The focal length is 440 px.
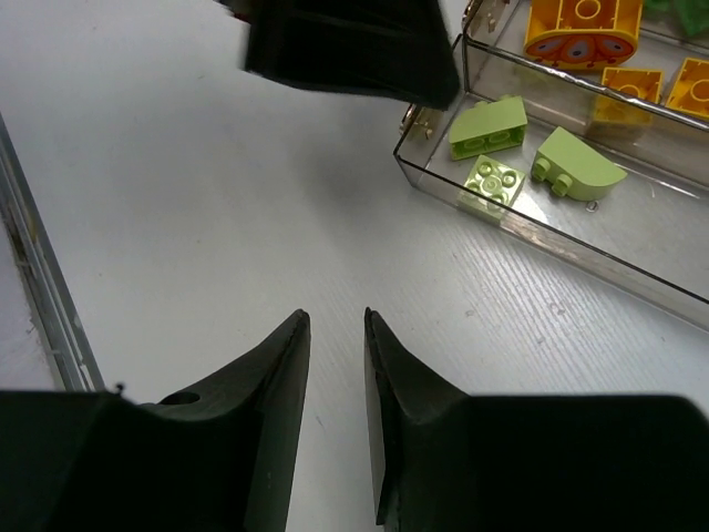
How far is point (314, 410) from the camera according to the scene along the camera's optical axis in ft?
1.01

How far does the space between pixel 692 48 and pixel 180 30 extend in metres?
0.39

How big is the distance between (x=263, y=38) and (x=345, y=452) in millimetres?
259

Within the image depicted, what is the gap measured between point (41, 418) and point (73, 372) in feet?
1.35

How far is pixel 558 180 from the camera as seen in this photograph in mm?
257

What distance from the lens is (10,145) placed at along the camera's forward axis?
0.43 metres

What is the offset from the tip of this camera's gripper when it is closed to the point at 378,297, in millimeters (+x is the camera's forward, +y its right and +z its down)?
(156, 23, 1)

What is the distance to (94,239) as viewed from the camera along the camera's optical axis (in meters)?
0.38

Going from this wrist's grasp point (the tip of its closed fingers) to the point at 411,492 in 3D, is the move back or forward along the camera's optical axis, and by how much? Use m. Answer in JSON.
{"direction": "back", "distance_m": 0.090}

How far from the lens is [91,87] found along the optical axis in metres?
0.41

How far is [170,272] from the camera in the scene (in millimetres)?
357

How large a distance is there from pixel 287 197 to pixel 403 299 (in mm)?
120

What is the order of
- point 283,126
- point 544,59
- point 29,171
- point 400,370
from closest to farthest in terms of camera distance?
point 400,370 < point 544,59 < point 283,126 < point 29,171

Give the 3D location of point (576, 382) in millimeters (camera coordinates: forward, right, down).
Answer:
(265, 137, 68)

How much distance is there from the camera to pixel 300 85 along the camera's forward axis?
0.489 ft

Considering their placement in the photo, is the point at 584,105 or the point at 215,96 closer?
the point at 584,105

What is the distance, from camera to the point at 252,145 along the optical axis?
1.147 feet

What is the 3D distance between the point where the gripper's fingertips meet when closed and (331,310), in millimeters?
165

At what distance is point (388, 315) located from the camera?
0.30m

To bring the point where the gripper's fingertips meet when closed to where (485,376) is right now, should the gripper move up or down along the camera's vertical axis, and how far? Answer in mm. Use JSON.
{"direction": "down", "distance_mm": 50}

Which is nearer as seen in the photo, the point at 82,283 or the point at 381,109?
the point at 381,109

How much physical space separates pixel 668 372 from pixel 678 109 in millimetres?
154

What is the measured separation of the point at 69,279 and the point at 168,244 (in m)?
0.11

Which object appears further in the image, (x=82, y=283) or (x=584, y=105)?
(x=82, y=283)

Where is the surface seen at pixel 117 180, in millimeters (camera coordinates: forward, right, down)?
(384, -211, -82)

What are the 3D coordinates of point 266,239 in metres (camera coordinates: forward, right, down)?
(0.336, -0.068, -0.025)

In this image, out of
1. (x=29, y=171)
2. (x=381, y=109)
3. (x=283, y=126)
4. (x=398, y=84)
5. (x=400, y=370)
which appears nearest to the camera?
(x=400, y=370)
